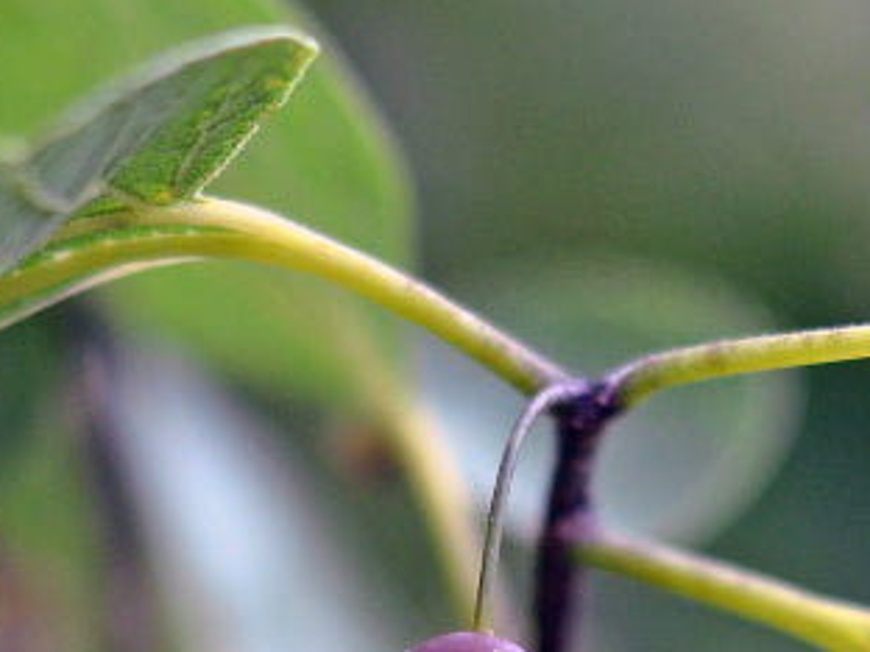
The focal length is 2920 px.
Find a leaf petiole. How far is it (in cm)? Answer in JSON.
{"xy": [832, 352], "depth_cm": 11.6}
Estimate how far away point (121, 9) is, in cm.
16.7
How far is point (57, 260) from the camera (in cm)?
11.9
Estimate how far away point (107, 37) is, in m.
0.170
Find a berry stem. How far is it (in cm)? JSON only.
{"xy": [506, 494], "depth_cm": 11.4}
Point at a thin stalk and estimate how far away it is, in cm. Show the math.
Pixel: (291, 254)
Endpoints: (73, 221), (564, 371)
Size in pixels = sqrt((564 - 73)^2 + (371 - 221)^2) = 513 px
Real size: about 2.1 cm
Distance = focal length * real size / size in pixels = 2920 * 2.1 / 513 = 12.0 cm
